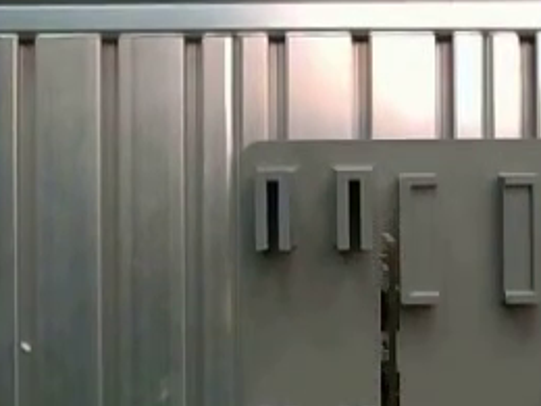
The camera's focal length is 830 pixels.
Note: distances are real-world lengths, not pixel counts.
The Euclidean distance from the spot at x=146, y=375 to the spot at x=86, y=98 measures 133 millimeters.
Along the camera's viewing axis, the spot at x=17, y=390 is 399 millimeters out.
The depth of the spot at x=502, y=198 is 368 millimeters.
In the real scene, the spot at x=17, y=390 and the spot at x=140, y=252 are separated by 87 millimeters, point to point.
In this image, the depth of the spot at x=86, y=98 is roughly 394 millimeters.
